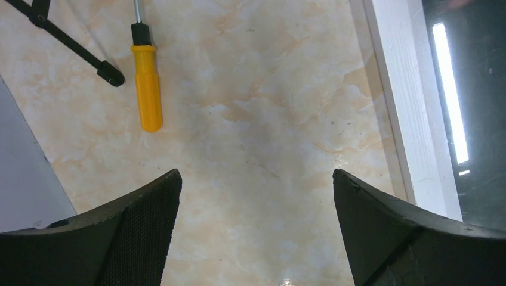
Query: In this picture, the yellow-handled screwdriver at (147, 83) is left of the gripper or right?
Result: left
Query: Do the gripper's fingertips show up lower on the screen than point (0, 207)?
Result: no
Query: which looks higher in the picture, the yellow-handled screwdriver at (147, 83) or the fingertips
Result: the yellow-handled screwdriver at (147, 83)
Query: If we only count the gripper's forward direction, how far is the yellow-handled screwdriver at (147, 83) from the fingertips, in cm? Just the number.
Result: 9.3
